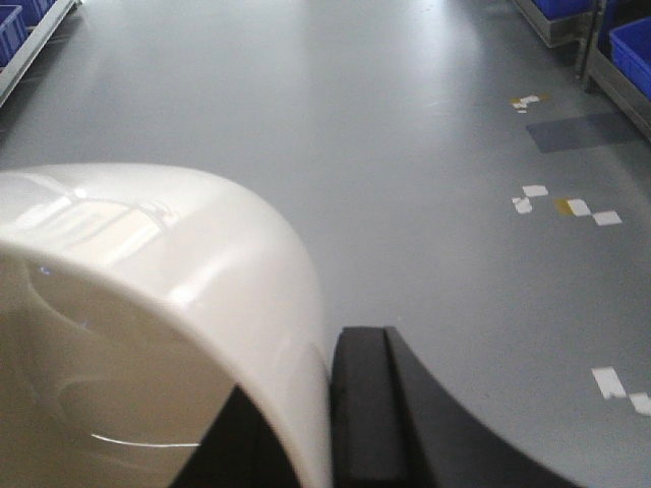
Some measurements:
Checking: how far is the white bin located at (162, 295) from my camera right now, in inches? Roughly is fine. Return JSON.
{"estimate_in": 3}
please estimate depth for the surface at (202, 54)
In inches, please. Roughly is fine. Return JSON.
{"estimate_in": 101}
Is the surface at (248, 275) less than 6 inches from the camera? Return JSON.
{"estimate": true}
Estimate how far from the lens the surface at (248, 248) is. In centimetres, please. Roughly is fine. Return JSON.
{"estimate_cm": 10}
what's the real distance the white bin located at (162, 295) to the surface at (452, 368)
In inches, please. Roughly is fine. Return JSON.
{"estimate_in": 47}
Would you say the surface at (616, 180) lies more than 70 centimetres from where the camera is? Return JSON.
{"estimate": true}
